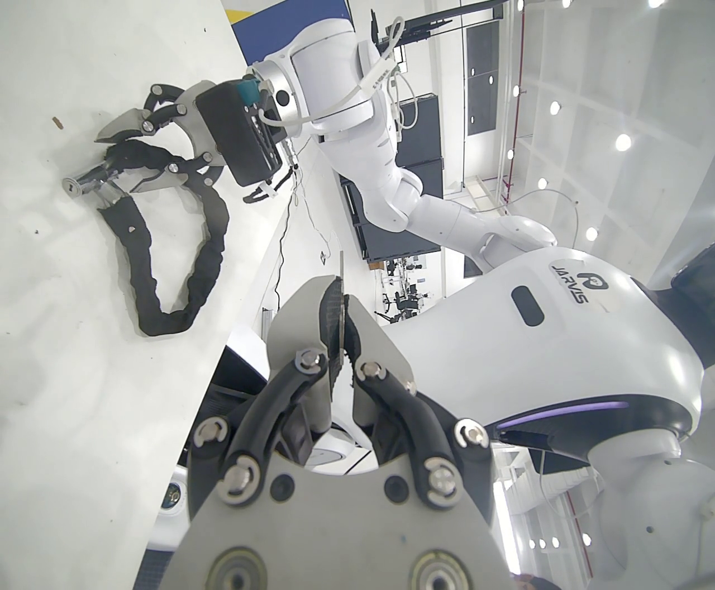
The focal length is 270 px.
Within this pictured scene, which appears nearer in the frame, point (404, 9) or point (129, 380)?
point (129, 380)

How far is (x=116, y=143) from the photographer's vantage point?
0.759 ft

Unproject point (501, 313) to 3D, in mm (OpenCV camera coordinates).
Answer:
(224, 20, 369)

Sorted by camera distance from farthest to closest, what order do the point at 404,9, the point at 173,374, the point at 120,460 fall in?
the point at 404,9, the point at 173,374, the point at 120,460

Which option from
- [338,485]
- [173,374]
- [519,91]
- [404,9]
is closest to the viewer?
[338,485]

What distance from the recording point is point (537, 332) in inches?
12.72

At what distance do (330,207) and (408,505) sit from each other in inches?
145.63

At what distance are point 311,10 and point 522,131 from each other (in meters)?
6.01

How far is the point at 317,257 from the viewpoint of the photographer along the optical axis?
2.76m

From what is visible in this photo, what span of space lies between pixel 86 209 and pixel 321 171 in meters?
3.56

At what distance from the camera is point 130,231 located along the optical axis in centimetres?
25.2

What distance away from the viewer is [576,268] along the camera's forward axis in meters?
0.34

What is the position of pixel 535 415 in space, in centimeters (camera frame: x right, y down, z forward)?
(23.7, 14.1, 31.5)

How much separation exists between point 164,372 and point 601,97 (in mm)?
5427

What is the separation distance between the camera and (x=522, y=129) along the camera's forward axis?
5.00 meters

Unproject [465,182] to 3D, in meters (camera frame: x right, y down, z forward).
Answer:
(2.982, -2.826, 6.354)

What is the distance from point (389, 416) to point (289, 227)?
7.440 ft

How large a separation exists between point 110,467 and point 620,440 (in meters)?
0.50

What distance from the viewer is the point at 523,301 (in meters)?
0.35

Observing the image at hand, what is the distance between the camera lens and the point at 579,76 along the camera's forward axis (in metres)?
3.42

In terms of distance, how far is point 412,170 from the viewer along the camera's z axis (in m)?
4.09

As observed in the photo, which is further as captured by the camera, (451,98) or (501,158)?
(501,158)
